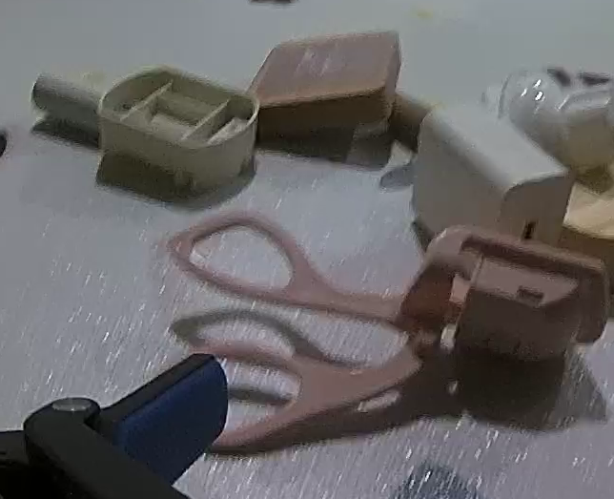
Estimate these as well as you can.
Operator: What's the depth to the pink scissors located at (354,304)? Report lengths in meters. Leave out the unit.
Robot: 0.197
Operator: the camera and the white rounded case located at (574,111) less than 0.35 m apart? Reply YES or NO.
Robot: YES
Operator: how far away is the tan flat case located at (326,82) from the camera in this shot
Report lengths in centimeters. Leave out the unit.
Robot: 29.3
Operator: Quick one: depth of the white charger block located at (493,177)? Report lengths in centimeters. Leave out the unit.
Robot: 20.4
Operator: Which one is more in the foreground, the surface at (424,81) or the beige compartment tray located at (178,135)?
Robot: beige compartment tray located at (178,135)
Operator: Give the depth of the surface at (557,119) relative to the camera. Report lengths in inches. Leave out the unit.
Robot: 9.1
